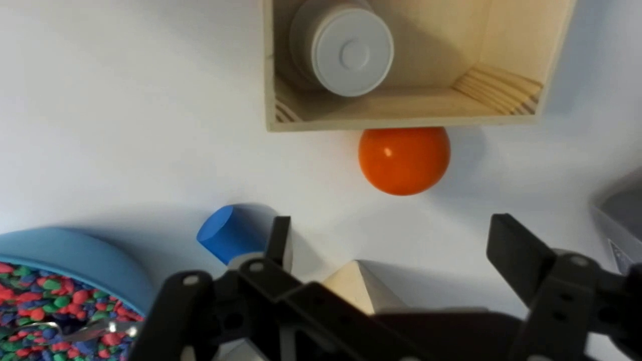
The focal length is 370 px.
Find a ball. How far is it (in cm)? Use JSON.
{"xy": [403, 163], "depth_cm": 19.5}
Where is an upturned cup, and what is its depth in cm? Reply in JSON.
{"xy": [354, 52], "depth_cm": 15.3}
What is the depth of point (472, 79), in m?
0.21
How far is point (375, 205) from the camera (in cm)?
26.0
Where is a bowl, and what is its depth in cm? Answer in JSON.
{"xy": [96, 256], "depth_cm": 20.8}
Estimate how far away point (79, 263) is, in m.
0.19
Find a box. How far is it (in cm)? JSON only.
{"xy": [427, 103], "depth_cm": 18.5}
